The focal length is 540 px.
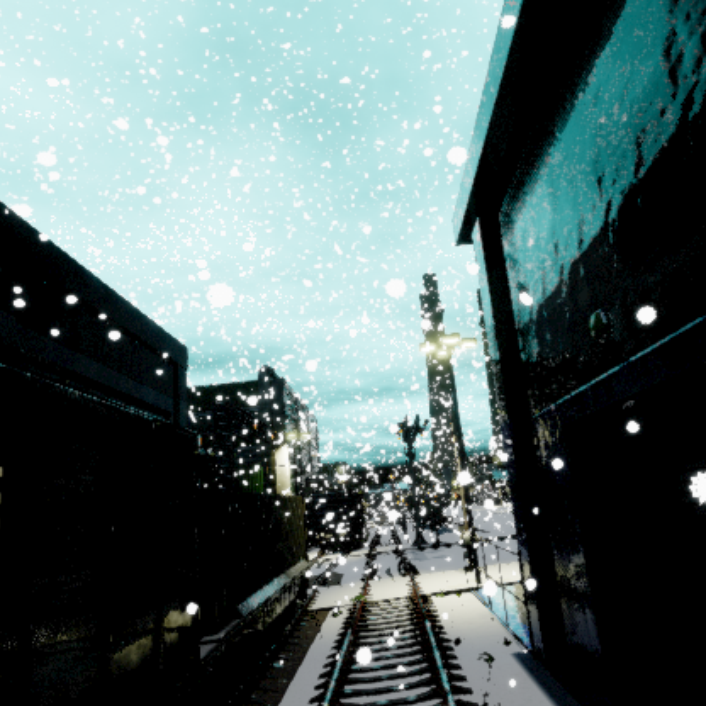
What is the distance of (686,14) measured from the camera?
502cm

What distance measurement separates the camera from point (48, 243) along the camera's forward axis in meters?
15.1

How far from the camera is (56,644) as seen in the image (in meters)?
5.14

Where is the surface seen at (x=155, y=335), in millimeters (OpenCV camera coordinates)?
(-7184, -619, 21334)

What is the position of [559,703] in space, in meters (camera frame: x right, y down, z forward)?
(3.46, 5.91, 8.59)

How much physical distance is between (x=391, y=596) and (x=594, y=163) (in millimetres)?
17758

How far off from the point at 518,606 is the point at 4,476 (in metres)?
15.3

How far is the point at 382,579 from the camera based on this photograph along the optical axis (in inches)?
985

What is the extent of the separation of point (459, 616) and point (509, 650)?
4.33 metres

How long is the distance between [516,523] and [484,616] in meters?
5.56

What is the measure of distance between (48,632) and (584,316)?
758cm

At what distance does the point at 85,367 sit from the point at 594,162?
14733 mm

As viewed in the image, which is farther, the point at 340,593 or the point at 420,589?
the point at 340,593

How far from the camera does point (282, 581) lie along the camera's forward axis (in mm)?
16253

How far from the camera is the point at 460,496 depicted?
25156 mm

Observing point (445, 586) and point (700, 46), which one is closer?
point (700, 46)

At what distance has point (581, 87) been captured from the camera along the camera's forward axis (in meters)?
7.59

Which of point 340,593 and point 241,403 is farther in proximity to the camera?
point 241,403

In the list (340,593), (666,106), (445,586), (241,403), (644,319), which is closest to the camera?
(644,319)

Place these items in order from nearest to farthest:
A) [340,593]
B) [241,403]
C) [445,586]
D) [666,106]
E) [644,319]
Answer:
[644,319] → [666,106] → [445,586] → [340,593] → [241,403]

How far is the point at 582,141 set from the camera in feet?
25.2

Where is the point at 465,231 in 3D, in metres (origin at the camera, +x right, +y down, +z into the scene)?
(2.91, -3.08, 13.68)

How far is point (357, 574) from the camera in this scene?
29176mm
